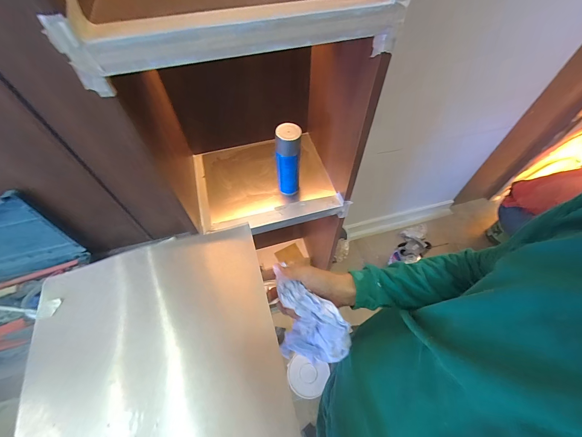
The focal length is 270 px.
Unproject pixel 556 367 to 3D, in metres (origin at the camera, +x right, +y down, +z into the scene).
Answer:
(0.162, 0.091, 0.162)

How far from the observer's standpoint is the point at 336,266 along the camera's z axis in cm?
154.0

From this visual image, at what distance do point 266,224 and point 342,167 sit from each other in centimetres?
27.5

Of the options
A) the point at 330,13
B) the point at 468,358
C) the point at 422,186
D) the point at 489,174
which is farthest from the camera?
the point at 489,174

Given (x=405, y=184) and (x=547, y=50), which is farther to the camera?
(x=405, y=184)

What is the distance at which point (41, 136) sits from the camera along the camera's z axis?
0.708m

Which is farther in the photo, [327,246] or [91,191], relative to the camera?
[327,246]

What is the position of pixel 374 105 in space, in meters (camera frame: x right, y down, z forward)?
(0.173, -0.233, 0.551)

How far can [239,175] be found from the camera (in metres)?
0.828

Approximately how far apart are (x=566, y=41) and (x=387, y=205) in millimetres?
961

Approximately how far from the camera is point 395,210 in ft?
5.419

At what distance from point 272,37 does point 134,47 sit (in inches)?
6.71

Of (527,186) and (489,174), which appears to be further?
(489,174)

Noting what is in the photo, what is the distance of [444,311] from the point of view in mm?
287

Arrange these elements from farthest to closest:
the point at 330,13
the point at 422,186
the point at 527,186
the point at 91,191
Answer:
the point at 422,186
the point at 527,186
the point at 91,191
the point at 330,13

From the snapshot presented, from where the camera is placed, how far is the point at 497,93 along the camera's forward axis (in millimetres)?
1147

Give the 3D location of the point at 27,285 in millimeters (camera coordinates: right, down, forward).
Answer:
(-1033, 263, 1043)

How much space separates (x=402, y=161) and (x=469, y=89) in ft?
1.257

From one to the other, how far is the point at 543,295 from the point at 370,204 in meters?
1.359

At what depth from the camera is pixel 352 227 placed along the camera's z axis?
63.33 inches

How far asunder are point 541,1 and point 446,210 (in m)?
1.185

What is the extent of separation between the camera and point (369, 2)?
0.397 m

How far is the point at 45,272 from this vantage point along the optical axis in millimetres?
1049
